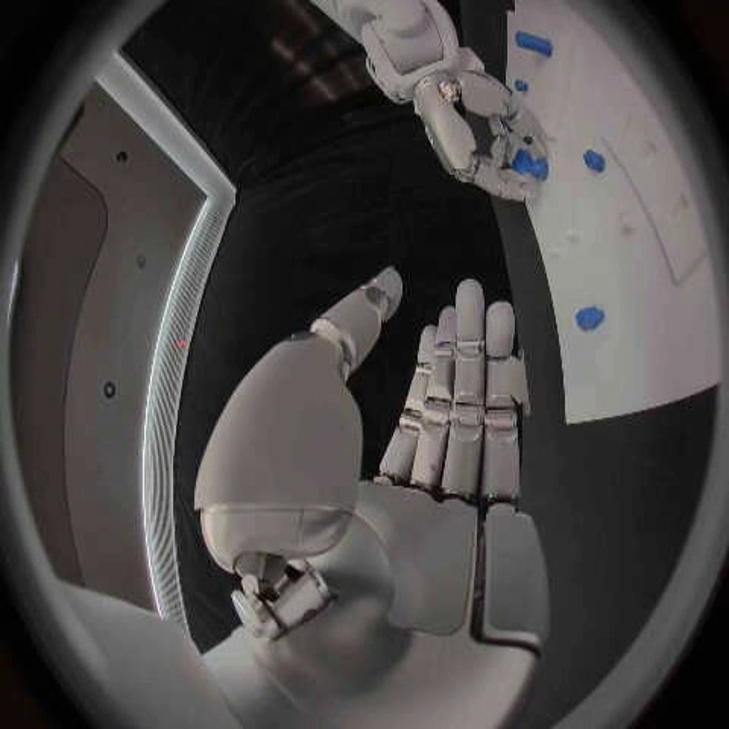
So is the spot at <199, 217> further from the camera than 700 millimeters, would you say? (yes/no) yes
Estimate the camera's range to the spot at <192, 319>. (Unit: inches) Close to 41.0 inches.
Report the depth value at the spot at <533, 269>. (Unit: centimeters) 26.4 centimeters or so.
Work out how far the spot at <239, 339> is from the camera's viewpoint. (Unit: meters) Depth: 0.945 meters.
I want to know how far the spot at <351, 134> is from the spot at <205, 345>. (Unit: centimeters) Around 146.4 centimeters, point to point.
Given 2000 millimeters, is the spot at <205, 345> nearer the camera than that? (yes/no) yes
